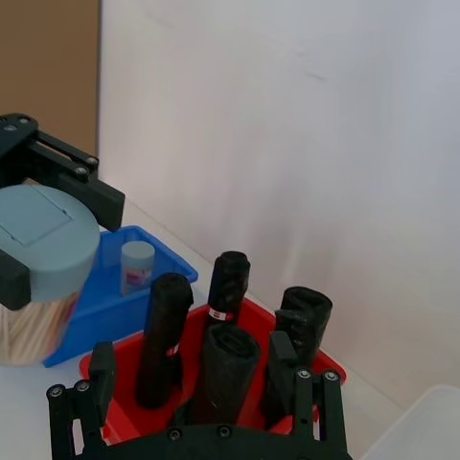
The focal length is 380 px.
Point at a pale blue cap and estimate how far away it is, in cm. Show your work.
Location: (35, 222)
Edge pixels: (0, 188), (85, 281)
Size in pixels = √((85 − 0)² + (281 − 188)²) = 126 px
Physical size ≈ 5.2 cm
Depth = focal length × physical size ÷ size in pixels = 380 × 5.2 ÷ 126 = 15.7 cm
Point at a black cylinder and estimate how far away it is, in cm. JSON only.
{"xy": [159, 373], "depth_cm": 39.1}
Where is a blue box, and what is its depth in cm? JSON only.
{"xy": [105, 315], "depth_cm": 46.7}
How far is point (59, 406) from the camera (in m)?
0.130
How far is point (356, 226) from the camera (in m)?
0.474
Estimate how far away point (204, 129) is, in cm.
65.6
